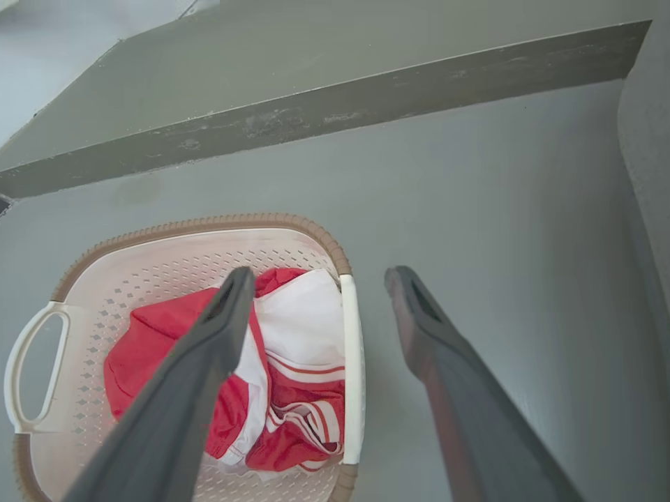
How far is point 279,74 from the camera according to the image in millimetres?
433

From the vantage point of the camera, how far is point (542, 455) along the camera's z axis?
5.9cm

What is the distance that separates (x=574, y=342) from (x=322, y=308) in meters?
0.221

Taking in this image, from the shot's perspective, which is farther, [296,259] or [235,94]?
[235,94]

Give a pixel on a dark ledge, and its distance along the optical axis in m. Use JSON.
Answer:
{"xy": [316, 111], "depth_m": 0.434}

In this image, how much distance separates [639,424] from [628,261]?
0.137m

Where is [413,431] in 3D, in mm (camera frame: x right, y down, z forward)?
(71, 162, 310)

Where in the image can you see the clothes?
(163, 348)

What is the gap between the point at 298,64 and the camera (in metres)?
0.431

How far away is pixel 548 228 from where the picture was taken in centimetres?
34.6

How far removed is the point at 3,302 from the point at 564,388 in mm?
788

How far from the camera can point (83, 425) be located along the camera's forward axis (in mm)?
302

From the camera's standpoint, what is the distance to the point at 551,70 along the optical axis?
381 mm

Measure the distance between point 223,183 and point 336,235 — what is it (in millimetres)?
199

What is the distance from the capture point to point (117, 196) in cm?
53.6

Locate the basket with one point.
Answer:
[197, 224]

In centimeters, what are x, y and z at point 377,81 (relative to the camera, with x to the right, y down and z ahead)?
(5.1, -19.7, 39.7)

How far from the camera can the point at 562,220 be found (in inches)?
13.60

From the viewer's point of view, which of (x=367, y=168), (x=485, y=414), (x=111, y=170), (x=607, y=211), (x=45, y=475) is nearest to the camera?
(x=485, y=414)

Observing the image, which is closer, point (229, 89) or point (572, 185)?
point (572, 185)
